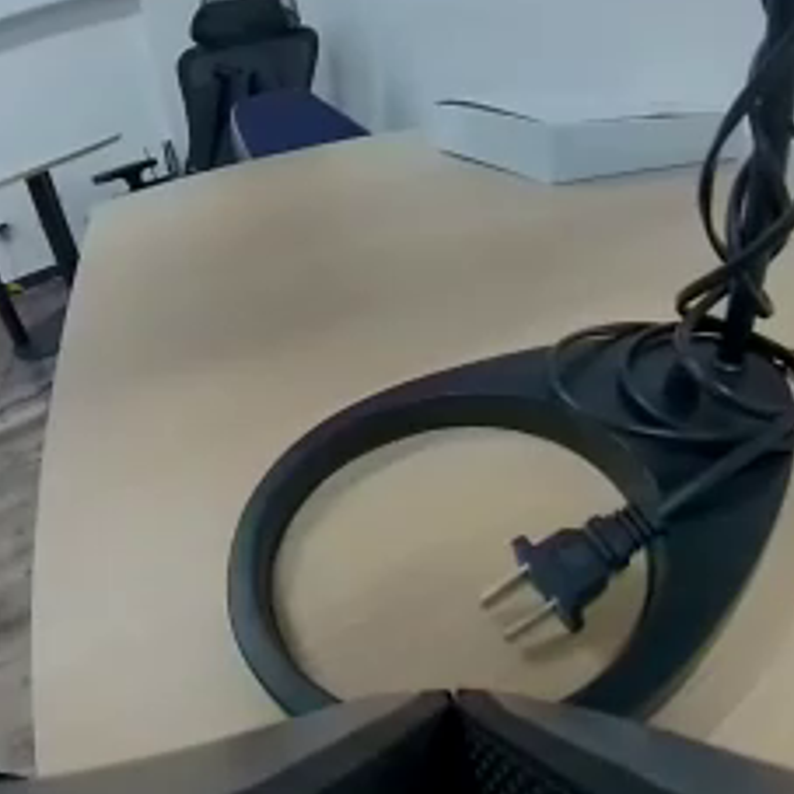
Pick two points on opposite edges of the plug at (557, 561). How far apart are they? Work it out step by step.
Real span ~ 2.3 cm
Endpoints: (529, 539), (597, 594)
Span in pixels = sqrt((597 - 529)**2 + (594 - 539)**2) = 87 px
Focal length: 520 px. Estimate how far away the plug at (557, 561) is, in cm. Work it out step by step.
Depth = focal length * real span / span in pixels = 520 * 2.3 / 87 = 13.7 cm
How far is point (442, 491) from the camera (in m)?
0.18
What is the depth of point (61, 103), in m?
2.11
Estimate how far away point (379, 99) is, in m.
1.86
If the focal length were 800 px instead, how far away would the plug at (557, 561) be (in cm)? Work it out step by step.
Depth = focal length * real span / span in pixels = 800 * 2.3 / 87 = 21.1 cm
